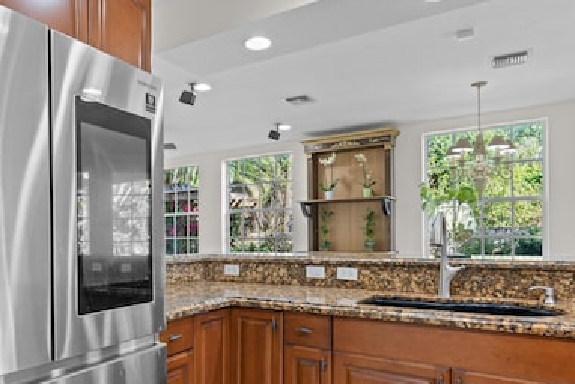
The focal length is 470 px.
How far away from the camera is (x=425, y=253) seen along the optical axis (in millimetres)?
5918

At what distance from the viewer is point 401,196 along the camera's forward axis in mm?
6082

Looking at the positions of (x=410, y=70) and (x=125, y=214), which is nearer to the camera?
(x=125, y=214)

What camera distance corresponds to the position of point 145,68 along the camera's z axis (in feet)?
6.07

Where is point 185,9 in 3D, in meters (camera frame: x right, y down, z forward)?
(-0.54, -0.95, 2.51)

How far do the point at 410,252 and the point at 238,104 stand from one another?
2.80 metres

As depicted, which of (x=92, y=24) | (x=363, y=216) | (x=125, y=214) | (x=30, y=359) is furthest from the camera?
(x=363, y=216)

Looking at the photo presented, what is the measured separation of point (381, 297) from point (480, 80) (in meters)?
2.72

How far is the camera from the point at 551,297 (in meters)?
2.26

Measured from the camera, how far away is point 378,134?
602cm

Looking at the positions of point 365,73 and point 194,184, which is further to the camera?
point 194,184

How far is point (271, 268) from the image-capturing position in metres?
3.05

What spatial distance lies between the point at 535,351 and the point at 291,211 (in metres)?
5.30

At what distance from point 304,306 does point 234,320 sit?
408 millimetres

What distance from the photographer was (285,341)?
219cm

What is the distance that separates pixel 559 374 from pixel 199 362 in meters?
1.38

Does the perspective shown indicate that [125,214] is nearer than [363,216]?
Yes

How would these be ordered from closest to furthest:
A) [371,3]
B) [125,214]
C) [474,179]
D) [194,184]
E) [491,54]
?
[125,214] → [371,3] → [491,54] → [474,179] → [194,184]

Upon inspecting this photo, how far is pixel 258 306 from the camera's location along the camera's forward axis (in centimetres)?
226

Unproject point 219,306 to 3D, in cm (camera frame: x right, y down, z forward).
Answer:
(-33, 55, 221)

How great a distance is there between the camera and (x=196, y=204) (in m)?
7.73

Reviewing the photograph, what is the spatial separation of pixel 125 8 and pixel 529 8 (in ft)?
7.80

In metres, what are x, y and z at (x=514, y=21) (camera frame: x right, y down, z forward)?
(1.37, -1.03, 3.21)
